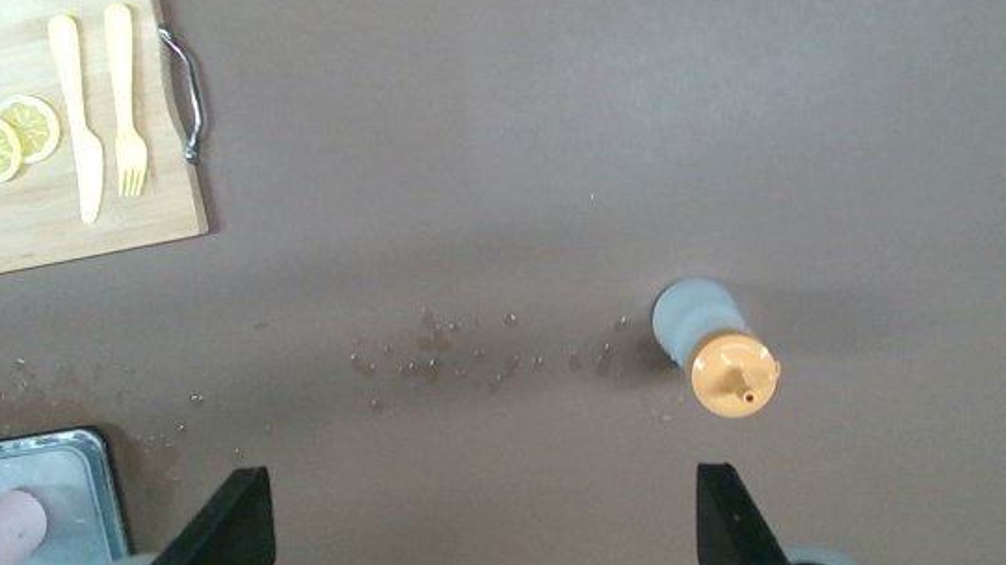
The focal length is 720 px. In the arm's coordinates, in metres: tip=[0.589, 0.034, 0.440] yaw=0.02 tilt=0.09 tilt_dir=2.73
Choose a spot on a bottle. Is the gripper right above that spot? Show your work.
Bottle: at (701, 329)
Spot straight below the gripper: (562, 243)
Error right in the image ≈ 0.099 m
Error up in the image ≈ -0.046 m
Image right, in the arm's axes = (cos(yaw), sin(yaw)) = (cos(0.02), sin(0.02)) = (1.000, 0.020)
Image up, in the arm's axes = (-sin(yaw), cos(yaw)) = (-0.020, 1.000)
Move = error right × image right + error up × image up = 0.099 × (1.000, 0.020) + (-0.046) × (-0.020, 1.000) = (0.100, -0.044) m
Goal = tip + move = (0.589, 0.034) + (0.100, -0.044) = (0.689, -0.010) m
Length of the move = √(0.100² + (-0.044)²) = 0.109 m
Lined up (within 0.02 m)? 0.109 ≥ 0.02, so no
